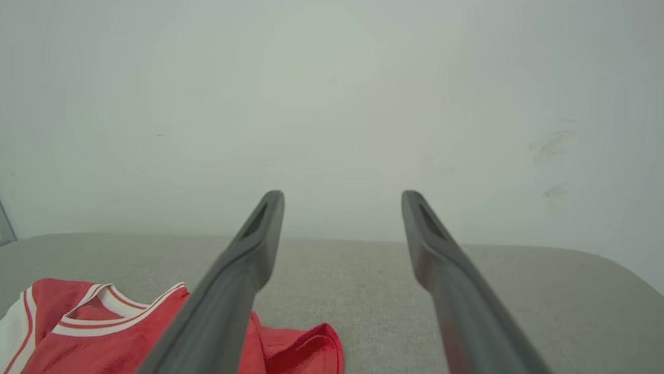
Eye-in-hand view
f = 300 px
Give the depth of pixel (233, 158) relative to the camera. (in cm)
About 68.1 cm.
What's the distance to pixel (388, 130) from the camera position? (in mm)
I'd estimate 600 mm.
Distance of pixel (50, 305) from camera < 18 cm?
nope
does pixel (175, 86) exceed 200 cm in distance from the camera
nope
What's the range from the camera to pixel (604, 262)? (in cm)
That's 40.2 cm.
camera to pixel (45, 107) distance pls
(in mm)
Close to 725 mm.
